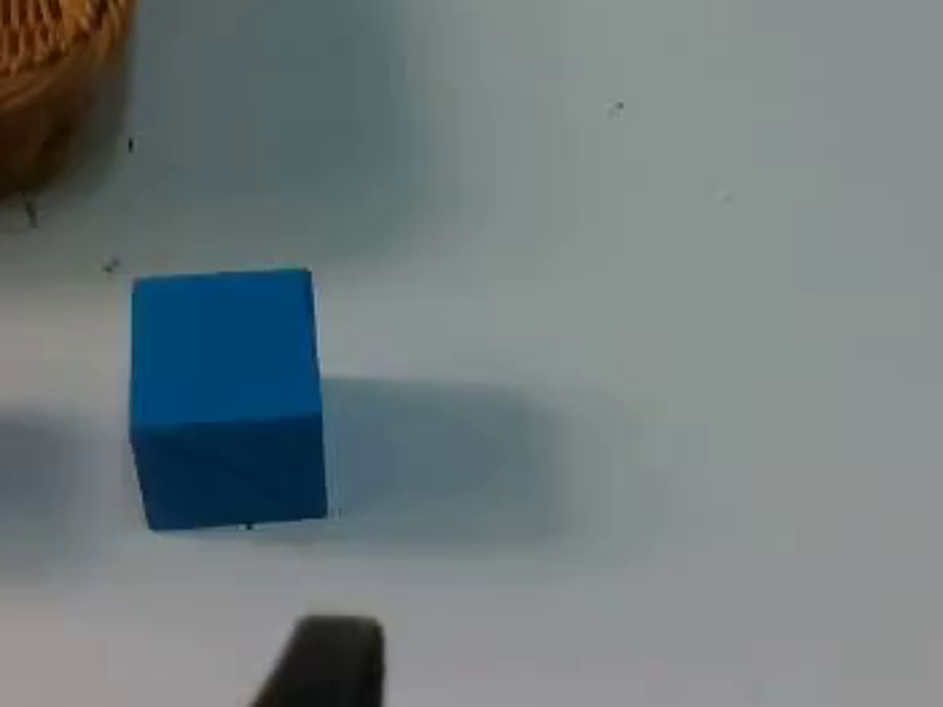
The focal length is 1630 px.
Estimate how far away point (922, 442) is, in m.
0.476
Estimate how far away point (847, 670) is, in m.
0.428
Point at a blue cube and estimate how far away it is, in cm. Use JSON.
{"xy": [227, 439], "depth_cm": 42.1}
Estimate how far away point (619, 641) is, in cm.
43.3
